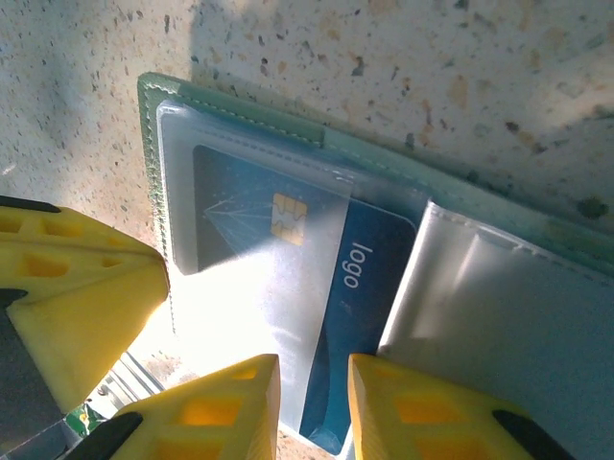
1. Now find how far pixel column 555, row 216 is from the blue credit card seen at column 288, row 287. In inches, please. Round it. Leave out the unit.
2
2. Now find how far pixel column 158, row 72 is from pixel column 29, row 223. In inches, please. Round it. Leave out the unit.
2
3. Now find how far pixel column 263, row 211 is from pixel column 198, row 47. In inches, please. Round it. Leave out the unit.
2
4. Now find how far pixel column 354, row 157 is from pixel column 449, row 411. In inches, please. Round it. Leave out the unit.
2
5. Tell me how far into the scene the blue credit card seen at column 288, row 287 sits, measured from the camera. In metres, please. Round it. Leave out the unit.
0.09
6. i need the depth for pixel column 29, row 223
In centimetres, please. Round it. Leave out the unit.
10
